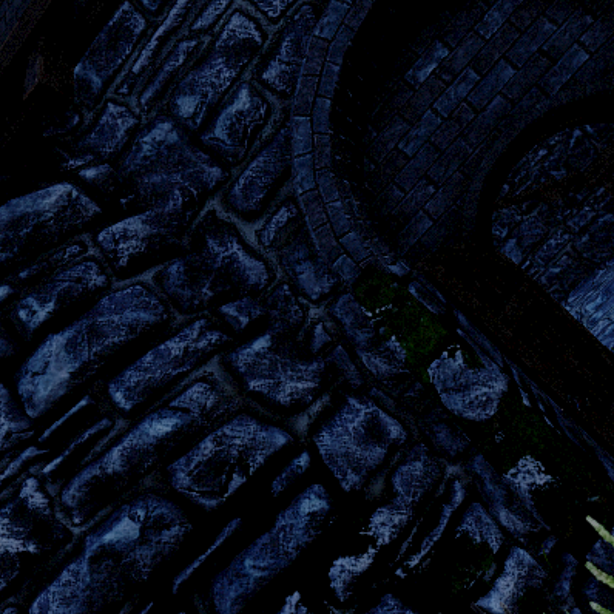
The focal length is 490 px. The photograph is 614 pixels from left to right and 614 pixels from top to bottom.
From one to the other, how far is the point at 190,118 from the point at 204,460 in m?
2.51

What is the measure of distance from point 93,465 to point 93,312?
101 cm

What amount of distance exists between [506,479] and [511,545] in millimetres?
405

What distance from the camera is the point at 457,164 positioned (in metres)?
4.21

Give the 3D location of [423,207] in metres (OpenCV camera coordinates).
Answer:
(1.08, -0.92, 4.36)

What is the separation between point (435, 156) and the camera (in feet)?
14.0

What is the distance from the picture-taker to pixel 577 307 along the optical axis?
9.06m

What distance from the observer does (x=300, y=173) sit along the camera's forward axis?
3572 mm

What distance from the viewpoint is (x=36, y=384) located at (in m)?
3.50

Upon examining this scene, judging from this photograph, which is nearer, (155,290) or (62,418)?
(62,418)

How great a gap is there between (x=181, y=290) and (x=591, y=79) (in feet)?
12.3

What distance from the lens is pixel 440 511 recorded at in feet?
10.9

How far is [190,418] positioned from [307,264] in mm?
1329

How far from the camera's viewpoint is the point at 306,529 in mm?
3178

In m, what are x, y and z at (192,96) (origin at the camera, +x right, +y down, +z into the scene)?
(-0.87, -1.64, 3.85)

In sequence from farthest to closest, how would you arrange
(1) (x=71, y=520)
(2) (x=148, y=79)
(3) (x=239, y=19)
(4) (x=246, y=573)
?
1. (2) (x=148, y=79)
2. (3) (x=239, y=19)
3. (1) (x=71, y=520)
4. (4) (x=246, y=573)

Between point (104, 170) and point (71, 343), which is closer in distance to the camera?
point (71, 343)

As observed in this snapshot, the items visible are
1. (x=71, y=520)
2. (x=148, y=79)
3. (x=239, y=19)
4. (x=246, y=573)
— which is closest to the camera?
(x=246, y=573)

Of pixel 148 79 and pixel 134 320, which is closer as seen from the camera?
pixel 134 320

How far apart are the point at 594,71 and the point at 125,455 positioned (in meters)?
4.57

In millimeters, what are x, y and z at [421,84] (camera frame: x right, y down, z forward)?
(1036, -2016, 4196)

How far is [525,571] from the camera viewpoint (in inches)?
124

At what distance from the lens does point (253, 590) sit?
10.2 feet
